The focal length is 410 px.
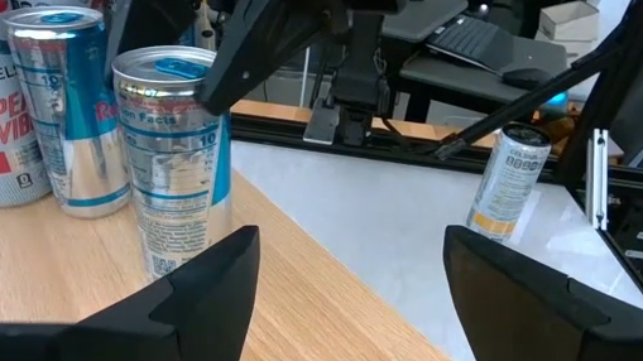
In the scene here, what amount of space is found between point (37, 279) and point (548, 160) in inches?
29.68

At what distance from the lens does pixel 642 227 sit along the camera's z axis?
2.292ft

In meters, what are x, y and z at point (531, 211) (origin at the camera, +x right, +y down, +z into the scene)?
(0.313, 0.046, 0.616)

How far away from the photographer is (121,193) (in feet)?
0.95

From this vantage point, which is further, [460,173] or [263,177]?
[460,173]

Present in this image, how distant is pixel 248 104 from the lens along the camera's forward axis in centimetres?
81.5

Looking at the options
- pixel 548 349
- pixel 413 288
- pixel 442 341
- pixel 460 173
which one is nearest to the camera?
pixel 548 349

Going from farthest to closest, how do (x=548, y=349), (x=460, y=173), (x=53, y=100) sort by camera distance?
(x=460, y=173) → (x=53, y=100) → (x=548, y=349)

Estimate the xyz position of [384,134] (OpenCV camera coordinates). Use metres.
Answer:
(0.114, -0.084, 0.740)

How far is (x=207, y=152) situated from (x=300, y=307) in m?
0.11

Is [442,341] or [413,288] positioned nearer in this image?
[442,341]

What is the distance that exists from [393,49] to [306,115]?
12.78 inches

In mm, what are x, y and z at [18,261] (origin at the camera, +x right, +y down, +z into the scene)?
(-191, 51, 252)

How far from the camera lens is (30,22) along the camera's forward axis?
22.7 centimetres

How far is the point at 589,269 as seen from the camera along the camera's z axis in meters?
0.52

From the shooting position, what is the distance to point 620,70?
22.66 inches

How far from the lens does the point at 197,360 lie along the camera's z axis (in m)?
0.07

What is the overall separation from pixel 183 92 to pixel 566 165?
2.239 feet

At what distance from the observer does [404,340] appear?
0.24 metres

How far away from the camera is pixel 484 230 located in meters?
0.52

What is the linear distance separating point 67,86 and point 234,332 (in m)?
0.22

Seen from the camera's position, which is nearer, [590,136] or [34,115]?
[34,115]

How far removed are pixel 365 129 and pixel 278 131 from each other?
0.15 metres
